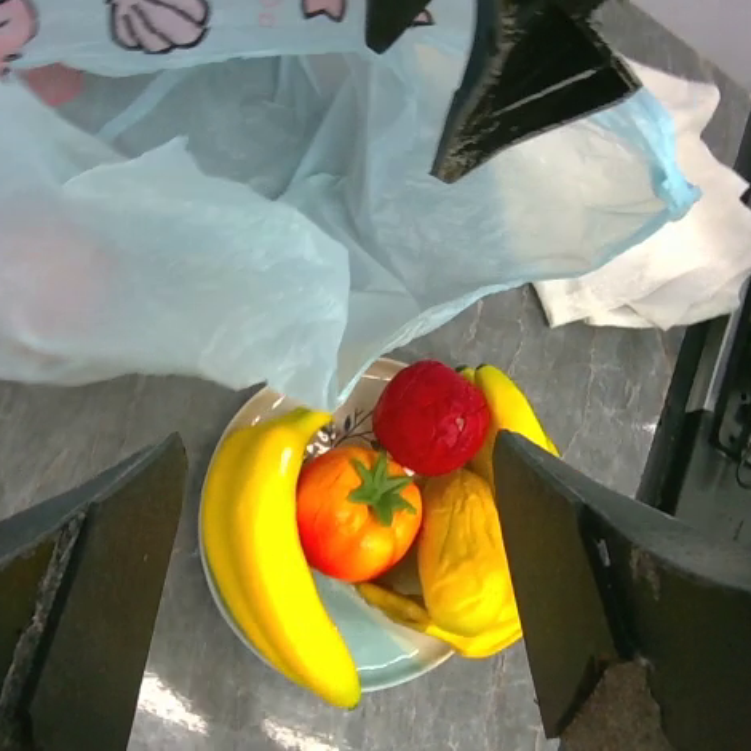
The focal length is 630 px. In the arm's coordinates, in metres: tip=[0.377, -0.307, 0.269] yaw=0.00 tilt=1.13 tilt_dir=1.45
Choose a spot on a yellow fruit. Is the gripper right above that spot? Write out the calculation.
Yellow fruit: pixel (251, 542)
Spot straight below the gripper: (248, 485)
Offset right in the image ≈ 0.002 m
Offset up in the image ≈ -0.029 m
Image right, in the arm's axes = (cos(yaw), sin(yaw)) = (cos(0.00), sin(0.00)) = (1.000, 0.000)
Image up, in the arm's axes = (-sin(yaw), cos(yaw)) = (0.000, 1.000)
Move = offset right × image right + offset up × image up = 0.002 × (1.000, 0.000) + (-0.029) × (0.000, 1.000) = (0.002, -0.029) m
Goal = tip + move = (0.377, -0.307) + (0.002, -0.029) = (0.379, -0.336) m
Distance to move = √(0.002² + (-0.029)²) = 0.029 m
Lined up (within 0.02 m)? 0.029 ≥ 0.02, so no
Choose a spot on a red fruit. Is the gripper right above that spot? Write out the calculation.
Red fruit: pixel (433, 416)
Spot straight below the gripper: (248, 485)
Offset right in the image ≈ 0.101 m
Offset up in the image ≈ 0.039 m
Image right, in the arm's axes = (cos(yaw), sin(yaw)) = (cos(0.00), sin(0.00)) = (1.000, 0.000)
Image up, in the arm's axes = (-sin(yaw), cos(yaw)) = (0.000, 1.000)
Move = offset right × image right + offset up × image up = 0.101 × (1.000, 0.000) + 0.039 × (0.000, 1.000) = (0.101, 0.039) m
Goal = tip + move = (0.377, -0.307) + (0.101, 0.039) = (0.478, -0.268) m
Distance to move = √(0.101² + 0.039²) = 0.108 m
Lined up (within 0.02 m)? 0.108 ≥ 0.02, so no
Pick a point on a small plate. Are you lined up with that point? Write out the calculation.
Small plate: pixel (390, 654)
Spot straight below the gripper: (248, 485)
Offset right in the image ≈ 0.098 m
Offset up in the image ≈ -0.100 m
Image right, in the arm's axes = (cos(yaw), sin(yaw)) = (cos(0.00), sin(0.00)) = (1.000, 0.000)
Image up, in the arm's axes = (-sin(yaw), cos(yaw)) = (0.000, 1.000)
Move = offset right × image right + offset up × image up = 0.098 × (1.000, 0.000) + (-0.100) × (0.000, 1.000) = (0.098, -0.100) m
Goal = tip + move = (0.377, -0.307) + (0.098, -0.100) = (0.475, -0.407) m
Distance to move = √(0.098² + (-0.100)²) = 0.140 m
Lined up (within 0.02 m)? 0.140 ≥ 0.02, so no
